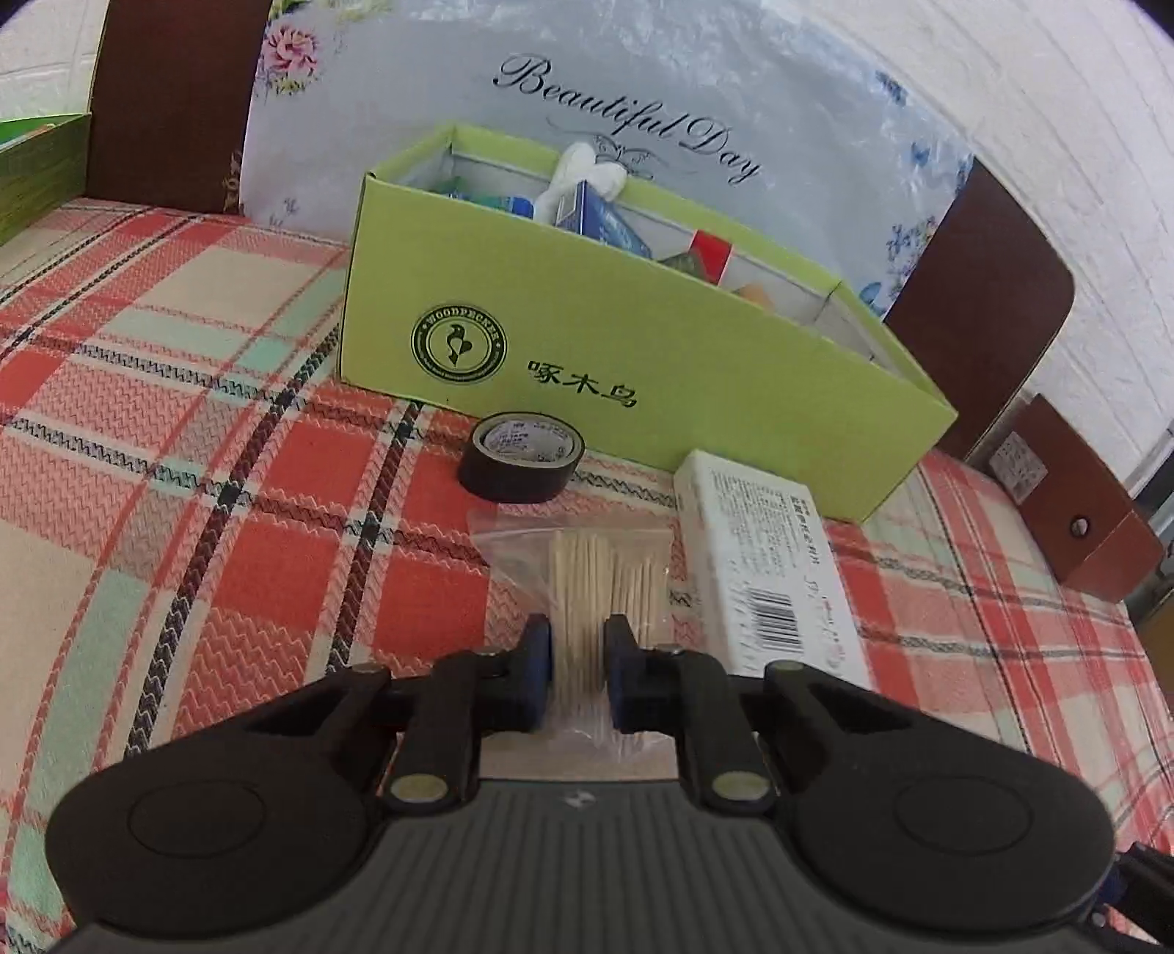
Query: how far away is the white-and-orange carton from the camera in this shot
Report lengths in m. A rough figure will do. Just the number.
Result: 0.18
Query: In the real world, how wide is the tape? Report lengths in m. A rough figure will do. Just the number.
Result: 0.04
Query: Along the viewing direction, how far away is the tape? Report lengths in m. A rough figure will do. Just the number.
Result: 0.19
